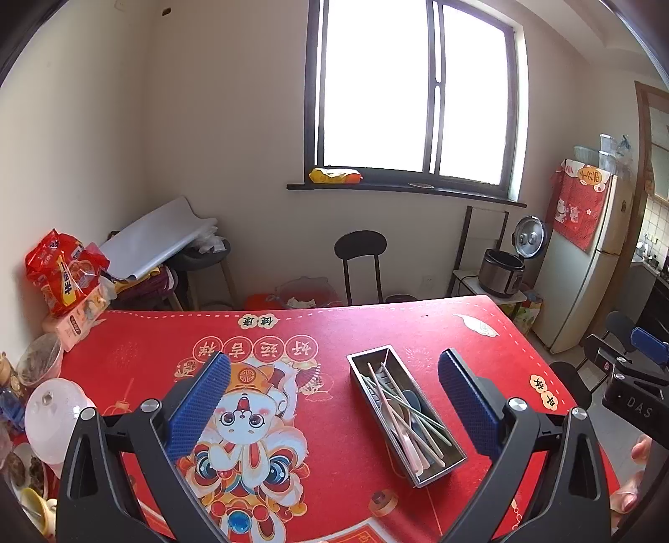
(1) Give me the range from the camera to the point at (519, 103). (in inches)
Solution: 43.6 in
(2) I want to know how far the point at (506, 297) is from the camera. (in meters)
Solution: 1.260 m
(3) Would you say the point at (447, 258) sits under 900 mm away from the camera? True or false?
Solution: False
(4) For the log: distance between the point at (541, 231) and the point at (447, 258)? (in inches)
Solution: 25.7 in
